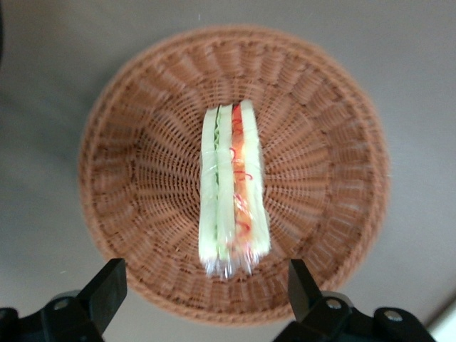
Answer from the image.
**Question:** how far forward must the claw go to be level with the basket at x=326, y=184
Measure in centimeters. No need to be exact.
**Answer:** 14

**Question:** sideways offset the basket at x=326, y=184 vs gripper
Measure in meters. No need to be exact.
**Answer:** right by 0.12

